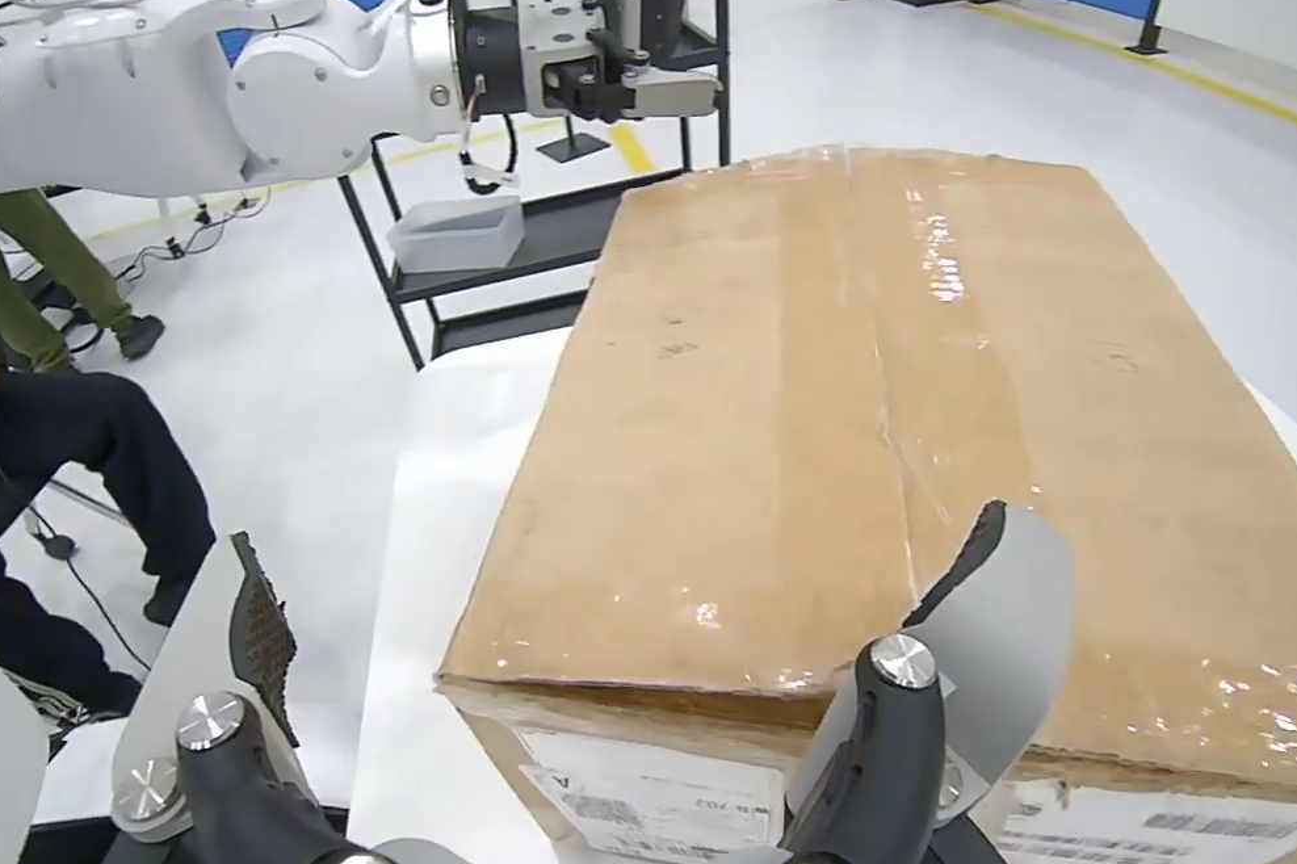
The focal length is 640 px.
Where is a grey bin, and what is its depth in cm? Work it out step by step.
Pixel: (454, 238)
Opposite edges: (389, 244), (524, 228)
Span in the image = √((524 − 389)² + (244 − 228)²) = 136 px
Real span ≈ 28.9 cm
Distance from the camera = focal length × real span / span in the image = 640 × 28.9 / 136 = 136.0 cm
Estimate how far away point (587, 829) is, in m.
0.253
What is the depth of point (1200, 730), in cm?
12.8
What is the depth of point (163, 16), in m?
0.318
